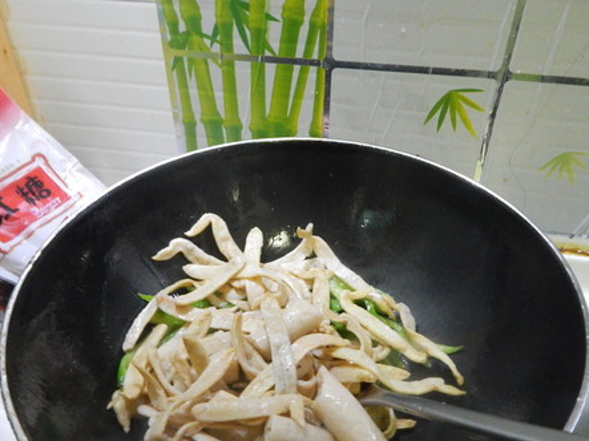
Depth estimate for the cooked food in pan @ (x=269, y=371), please.
Somewhere near 17.8 inches.
